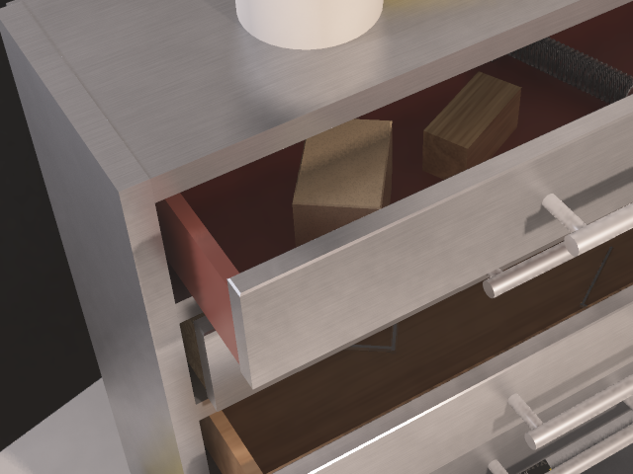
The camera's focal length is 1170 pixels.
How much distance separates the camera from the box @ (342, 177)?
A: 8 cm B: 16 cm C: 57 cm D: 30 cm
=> C
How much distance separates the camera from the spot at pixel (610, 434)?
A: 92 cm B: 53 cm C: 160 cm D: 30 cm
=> A
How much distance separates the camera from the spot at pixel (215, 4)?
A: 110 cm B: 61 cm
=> B
